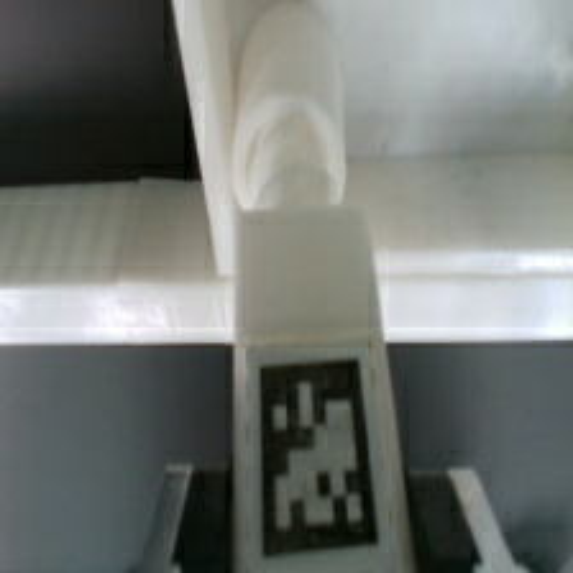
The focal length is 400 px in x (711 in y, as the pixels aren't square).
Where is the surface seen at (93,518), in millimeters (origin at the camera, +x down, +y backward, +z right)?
(105, -320, -156)

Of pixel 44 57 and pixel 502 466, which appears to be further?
pixel 502 466

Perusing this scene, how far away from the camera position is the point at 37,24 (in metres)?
0.132

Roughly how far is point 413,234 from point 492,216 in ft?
0.087

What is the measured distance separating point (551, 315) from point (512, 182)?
29 mm

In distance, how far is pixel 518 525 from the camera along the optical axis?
300 mm

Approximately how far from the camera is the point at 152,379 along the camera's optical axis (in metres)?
0.227

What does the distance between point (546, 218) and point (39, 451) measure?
29.7 cm

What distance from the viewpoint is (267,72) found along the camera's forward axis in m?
0.110

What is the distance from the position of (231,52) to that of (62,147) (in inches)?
3.00

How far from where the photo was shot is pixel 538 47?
0.413 ft

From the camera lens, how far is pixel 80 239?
0.498 ft

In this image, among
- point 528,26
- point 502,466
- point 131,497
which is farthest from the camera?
point 131,497

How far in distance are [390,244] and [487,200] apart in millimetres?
35

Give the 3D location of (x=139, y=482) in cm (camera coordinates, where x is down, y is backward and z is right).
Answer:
(8.0, -28.7, -10.7)

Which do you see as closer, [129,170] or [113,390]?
[129,170]

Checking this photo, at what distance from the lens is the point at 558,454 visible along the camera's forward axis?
0.815ft

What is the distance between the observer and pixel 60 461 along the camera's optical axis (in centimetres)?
27.7

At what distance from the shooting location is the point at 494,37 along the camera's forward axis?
125 millimetres

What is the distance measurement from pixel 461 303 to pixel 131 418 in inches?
7.65

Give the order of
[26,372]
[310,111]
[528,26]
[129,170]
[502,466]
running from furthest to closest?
[502,466], [26,372], [129,170], [528,26], [310,111]

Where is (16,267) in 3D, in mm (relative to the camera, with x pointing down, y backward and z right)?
(-3, -149, -101)

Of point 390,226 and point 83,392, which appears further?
point 83,392
